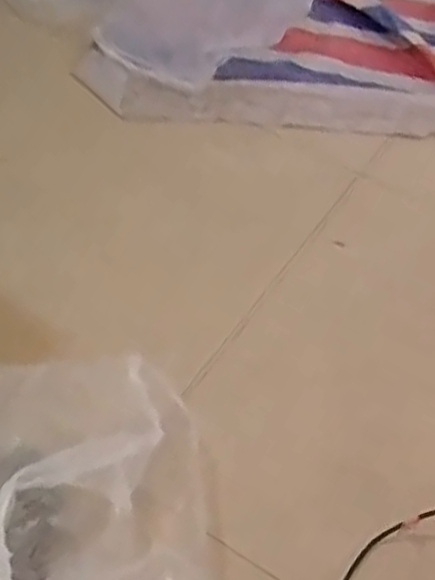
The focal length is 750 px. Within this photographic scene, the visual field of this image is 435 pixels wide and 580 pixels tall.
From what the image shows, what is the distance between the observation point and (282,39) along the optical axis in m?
1.285

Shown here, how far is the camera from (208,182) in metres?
1.155

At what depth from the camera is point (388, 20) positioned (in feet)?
4.541

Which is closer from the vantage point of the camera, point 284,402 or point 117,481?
point 117,481

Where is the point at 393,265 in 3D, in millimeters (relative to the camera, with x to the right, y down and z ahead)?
(247, -34, 1054)

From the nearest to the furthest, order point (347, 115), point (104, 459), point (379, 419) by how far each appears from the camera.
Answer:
point (104, 459) < point (379, 419) < point (347, 115)

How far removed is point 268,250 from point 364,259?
0.504ft

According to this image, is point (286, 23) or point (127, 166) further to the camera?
point (286, 23)

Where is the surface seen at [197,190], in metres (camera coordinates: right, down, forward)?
(-0.031, -0.152, 1.155)

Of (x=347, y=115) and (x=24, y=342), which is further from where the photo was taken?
(x=347, y=115)

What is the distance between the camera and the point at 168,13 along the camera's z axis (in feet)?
4.193

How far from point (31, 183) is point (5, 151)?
6.1 centimetres

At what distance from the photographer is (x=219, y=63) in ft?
4.258

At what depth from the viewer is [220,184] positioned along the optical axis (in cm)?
115.5

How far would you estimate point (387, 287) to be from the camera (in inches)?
40.49

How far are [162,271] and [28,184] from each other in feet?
0.807

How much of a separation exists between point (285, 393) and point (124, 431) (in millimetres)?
249

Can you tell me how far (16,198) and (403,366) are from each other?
62.7 cm

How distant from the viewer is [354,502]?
2.666 feet

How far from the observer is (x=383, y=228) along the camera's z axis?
43.41 inches

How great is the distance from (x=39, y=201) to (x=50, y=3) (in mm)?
450

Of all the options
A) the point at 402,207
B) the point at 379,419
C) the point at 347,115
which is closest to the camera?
the point at 379,419

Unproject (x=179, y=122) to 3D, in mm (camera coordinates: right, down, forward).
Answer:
(-60, -264, 1191)
